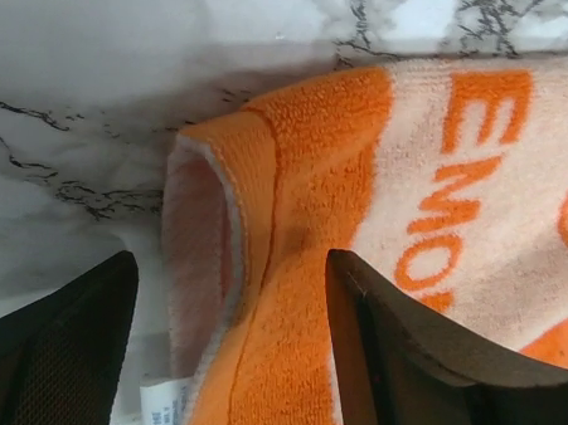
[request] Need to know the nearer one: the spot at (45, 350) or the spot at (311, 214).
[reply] spot at (45, 350)
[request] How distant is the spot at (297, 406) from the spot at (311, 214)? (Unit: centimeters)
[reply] 7.5
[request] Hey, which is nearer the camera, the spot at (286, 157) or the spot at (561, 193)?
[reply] spot at (286, 157)
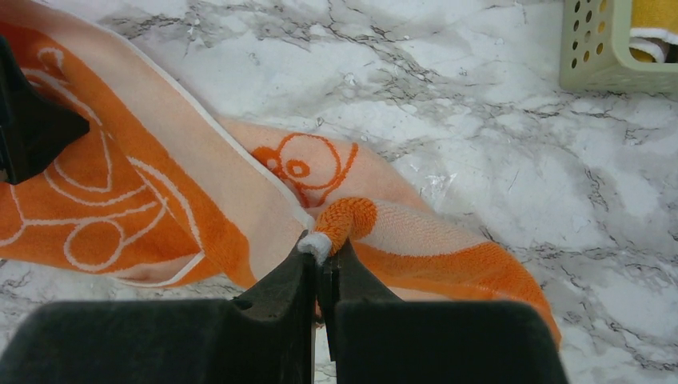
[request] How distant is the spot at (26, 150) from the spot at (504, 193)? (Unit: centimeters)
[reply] 37.1
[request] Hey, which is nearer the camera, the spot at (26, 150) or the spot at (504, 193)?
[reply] spot at (26, 150)
